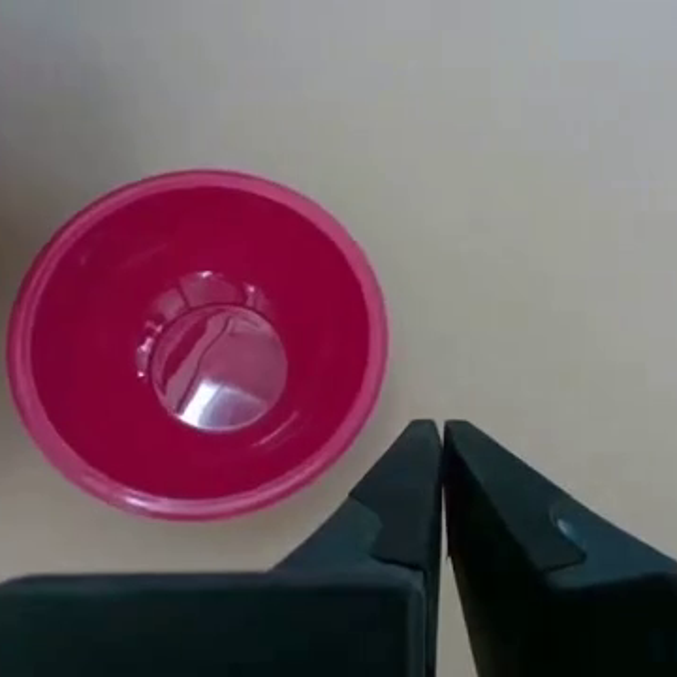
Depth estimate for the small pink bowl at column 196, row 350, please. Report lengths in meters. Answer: 0.233 m
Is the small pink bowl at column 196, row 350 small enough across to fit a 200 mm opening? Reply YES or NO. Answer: YES
